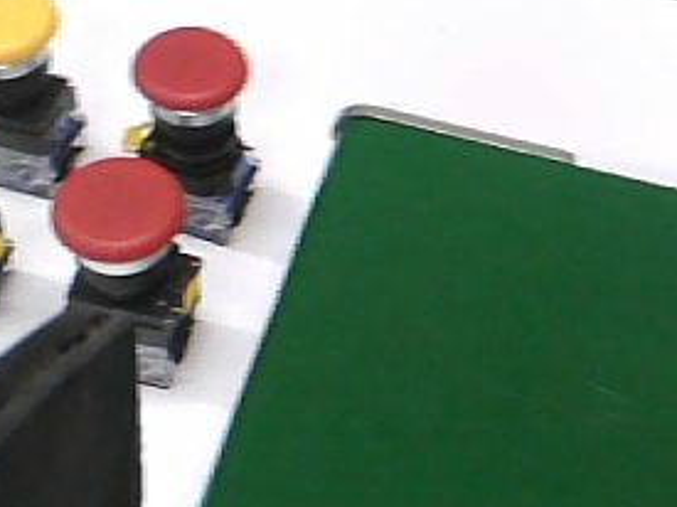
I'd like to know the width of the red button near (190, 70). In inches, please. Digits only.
1.4
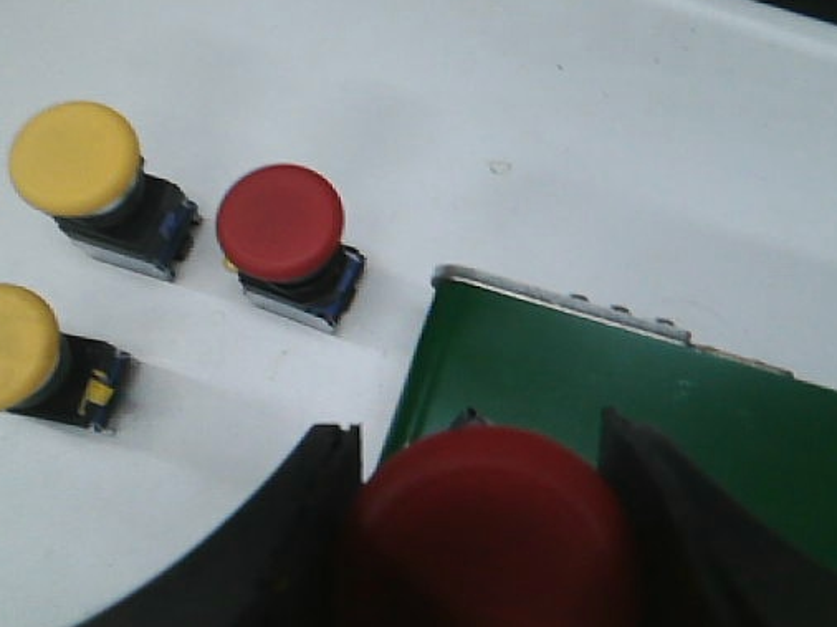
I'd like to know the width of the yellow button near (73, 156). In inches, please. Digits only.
1.5
